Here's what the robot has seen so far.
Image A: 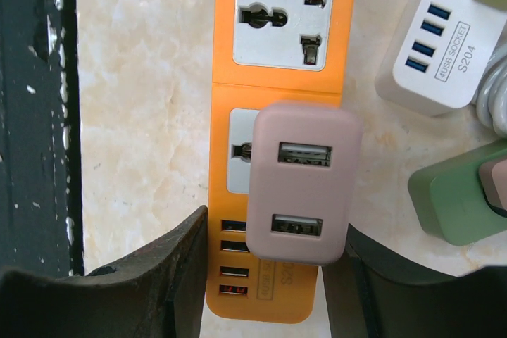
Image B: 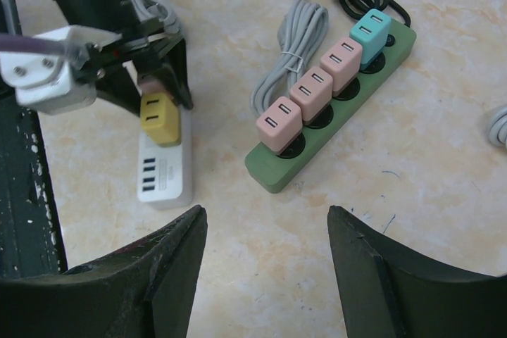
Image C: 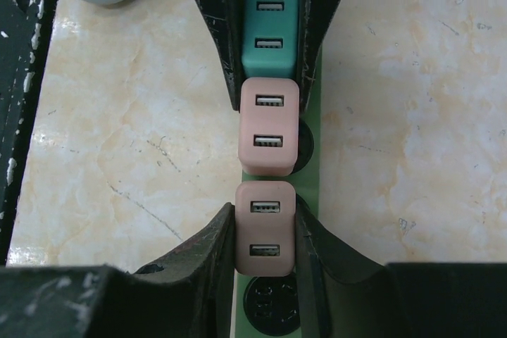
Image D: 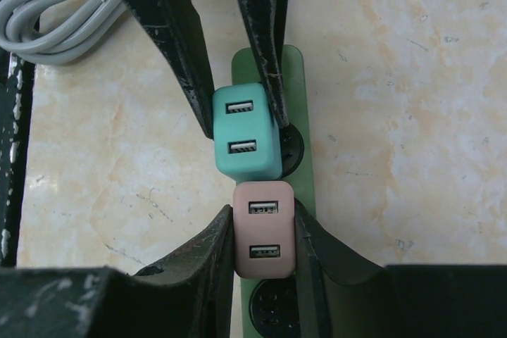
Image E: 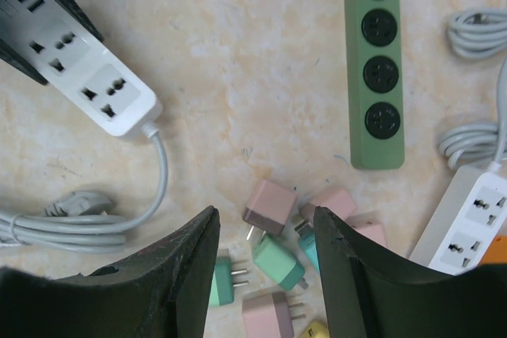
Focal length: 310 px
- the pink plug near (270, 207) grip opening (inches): 1.6
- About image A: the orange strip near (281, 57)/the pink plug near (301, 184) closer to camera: pink plug
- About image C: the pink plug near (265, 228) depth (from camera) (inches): 5.0
